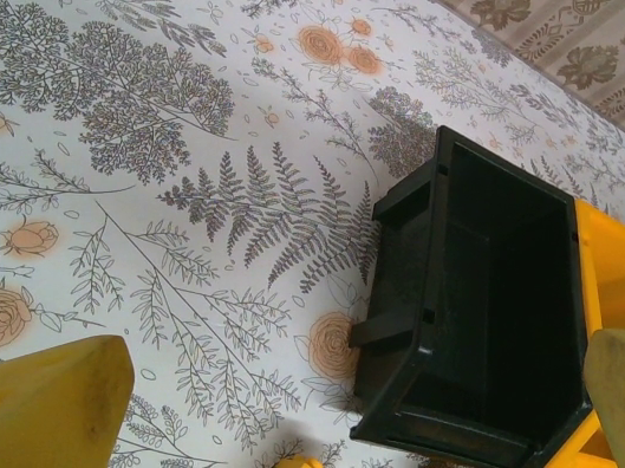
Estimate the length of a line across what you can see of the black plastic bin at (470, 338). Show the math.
Actual span ~ 13.1 cm
Edges: (371, 297), (581, 297)
Apparent span = 581 - 371 = 210 px
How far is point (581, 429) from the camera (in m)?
0.257
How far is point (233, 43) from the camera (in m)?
0.340
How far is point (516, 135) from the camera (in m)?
0.466
